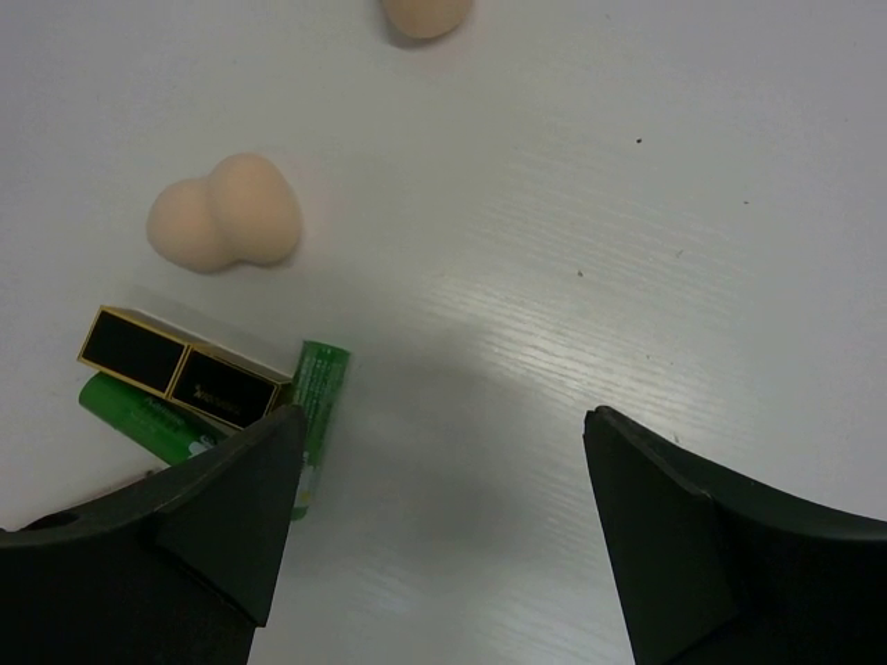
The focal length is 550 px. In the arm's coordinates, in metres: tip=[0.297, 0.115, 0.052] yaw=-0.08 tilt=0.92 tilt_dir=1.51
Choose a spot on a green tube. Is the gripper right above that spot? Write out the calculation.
Green tube: at (158, 426)
Where the gripper would land: (450, 403)
Gap right in the image: about -0.108 m
Gap up in the image: about -0.007 m
Image right, in the arm's axes = (cos(yaw), sin(yaw)) = (cos(-0.08), sin(-0.08)) = (0.997, -0.080)
Image up, in the arm's axes = (-sin(yaw), cos(yaw)) = (0.080, 0.997)
Move = gap right * image right + gap up * image up = -0.108 * (0.997, -0.080) + (-0.007) * (0.080, 0.997) = (-0.108, 0.002) m
New position = tip + move = (0.297, 0.115) + (-0.108, 0.002) = (0.189, 0.117) m
Length of the move = sqrt((-0.108)^2 + 0.002^2) = 0.108 m
Lined up (within 0.02 m)? 0.108 >= 0.02, so no
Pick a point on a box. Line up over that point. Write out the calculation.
Box: at (133, 347)
Where the gripper would land: (450, 403)
Gap right in the image: about -0.115 m
Gap up in the image: about 0.023 m
Image right, in the arm's axes = (cos(yaw), sin(yaw)) = (cos(-0.08), sin(-0.08)) = (0.997, -0.080)
Image up, in the arm's axes = (-sin(yaw), cos(yaw)) = (0.080, 0.997)
Move = gap right * image right + gap up * image up = -0.115 * (0.997, -0.080) + 0.023 * (0.080, 0.997) = (-0.113, 0.032) m
New position = tip + move = (0.297, 0.115) + (-0.113, 0.032) = (0.184, 0.147) m
Length of the move = sqrt((-0.113)^2 + 0.032^2) = 0.117 m
Lined up already (within 0.02 m)? 0.117 >= 0.02, so no
